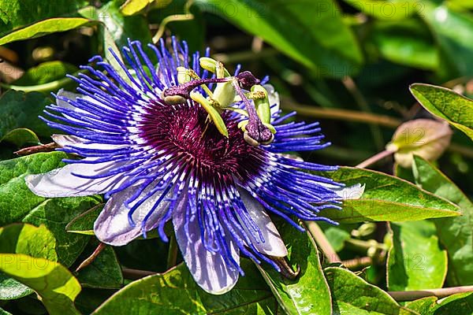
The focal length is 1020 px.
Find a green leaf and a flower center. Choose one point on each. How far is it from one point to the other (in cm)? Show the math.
Green leaf: at (385, 198), depth ≈ 24.6 cm
Flower center: at (199, 140), depth ≈ 25.3 cm
Difference in the image plane ≈ 4.7 cm
Depth difference = 25.3 - 24.6 = 0.7 cm
Distance = sqrt(difference in the image plane^2 + depth difference^2) = sqrt(4.7^2 + 0.7^2) = 4.8 cm
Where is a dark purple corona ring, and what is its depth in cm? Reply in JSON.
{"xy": [182, 164], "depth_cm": 24.6}
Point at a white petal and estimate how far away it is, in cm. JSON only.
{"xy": [72, 181], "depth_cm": 23.1}
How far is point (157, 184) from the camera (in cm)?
23.5
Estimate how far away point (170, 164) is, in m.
0.244
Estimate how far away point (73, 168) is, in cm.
23.3
